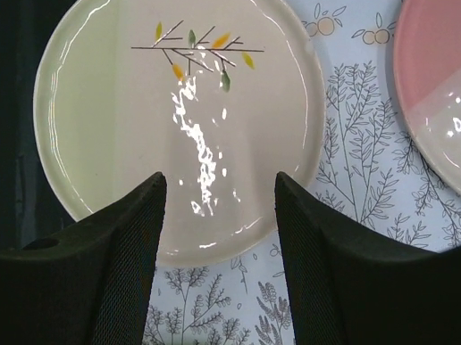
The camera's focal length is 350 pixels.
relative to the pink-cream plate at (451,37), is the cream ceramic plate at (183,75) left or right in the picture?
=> Left
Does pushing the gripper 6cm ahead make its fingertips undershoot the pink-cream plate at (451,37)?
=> Yes
